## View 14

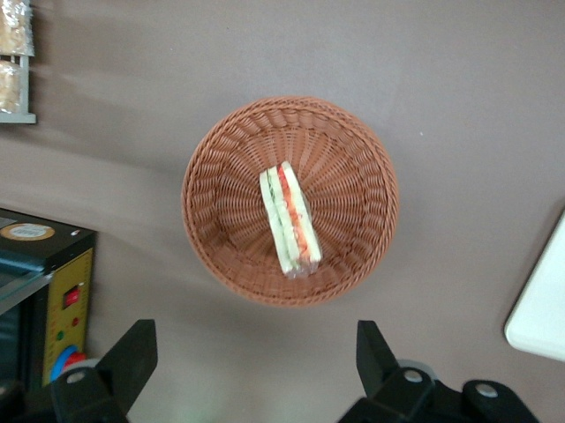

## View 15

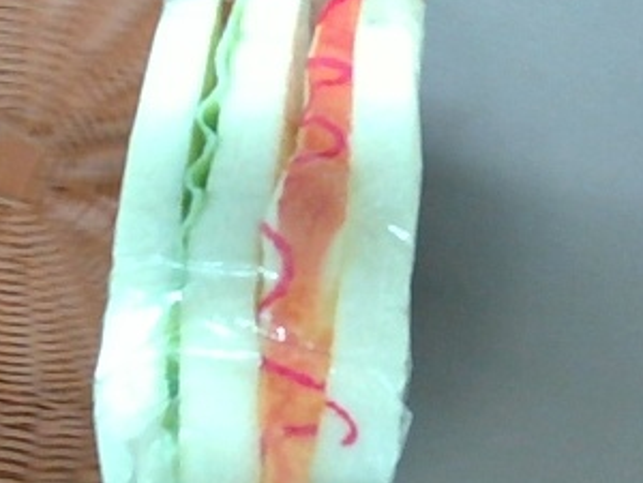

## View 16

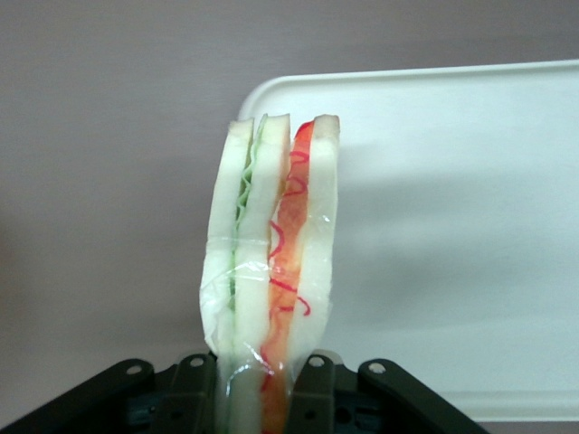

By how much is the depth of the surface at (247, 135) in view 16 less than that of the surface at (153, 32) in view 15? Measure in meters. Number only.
0.170
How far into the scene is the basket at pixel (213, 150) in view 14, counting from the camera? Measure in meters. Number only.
0.461
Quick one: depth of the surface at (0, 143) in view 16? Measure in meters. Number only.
0.257
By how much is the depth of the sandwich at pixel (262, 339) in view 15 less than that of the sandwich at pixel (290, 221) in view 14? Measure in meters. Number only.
0.311
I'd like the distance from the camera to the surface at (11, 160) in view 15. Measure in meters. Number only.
0.346
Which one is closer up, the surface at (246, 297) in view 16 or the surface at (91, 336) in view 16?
surface at (246, 297) in view 16
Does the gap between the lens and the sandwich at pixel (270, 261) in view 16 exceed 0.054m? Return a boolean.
True
